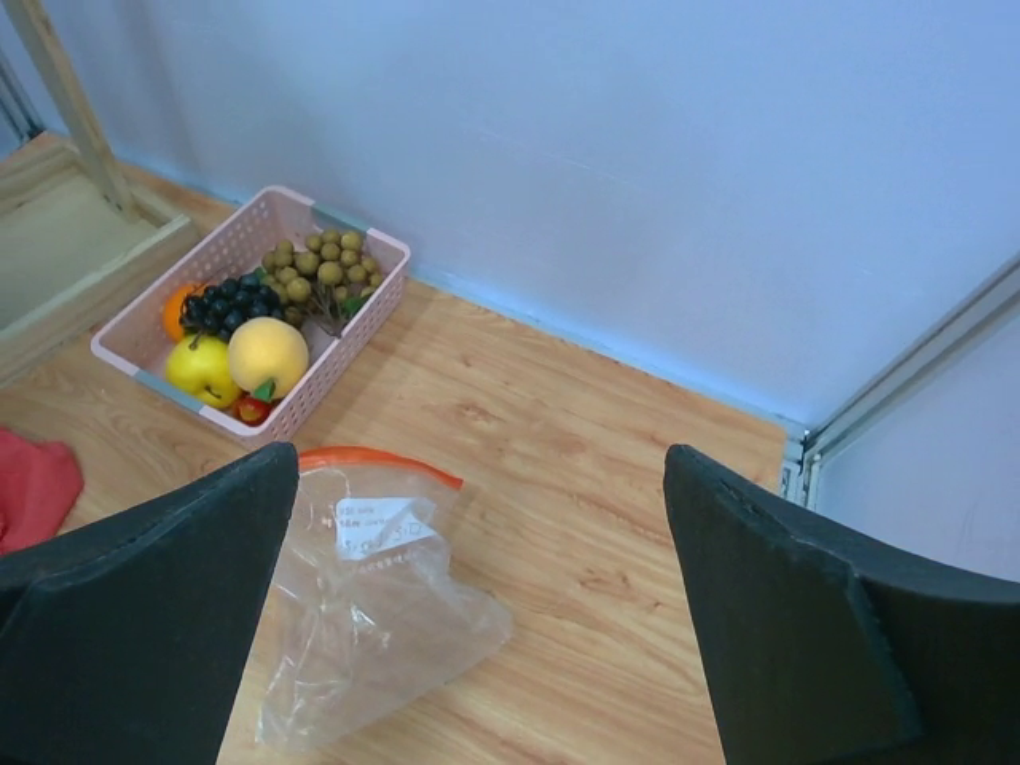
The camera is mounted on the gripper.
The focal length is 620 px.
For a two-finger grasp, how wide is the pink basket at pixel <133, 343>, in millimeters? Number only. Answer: 221
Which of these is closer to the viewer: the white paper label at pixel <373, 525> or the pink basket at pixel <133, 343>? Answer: white paper label
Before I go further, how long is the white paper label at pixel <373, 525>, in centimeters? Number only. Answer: 8.4
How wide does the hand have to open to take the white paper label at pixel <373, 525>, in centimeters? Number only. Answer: 4.6
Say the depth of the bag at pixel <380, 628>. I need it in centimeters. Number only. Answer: 51.8
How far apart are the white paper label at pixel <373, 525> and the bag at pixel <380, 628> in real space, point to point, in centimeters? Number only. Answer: 8.6
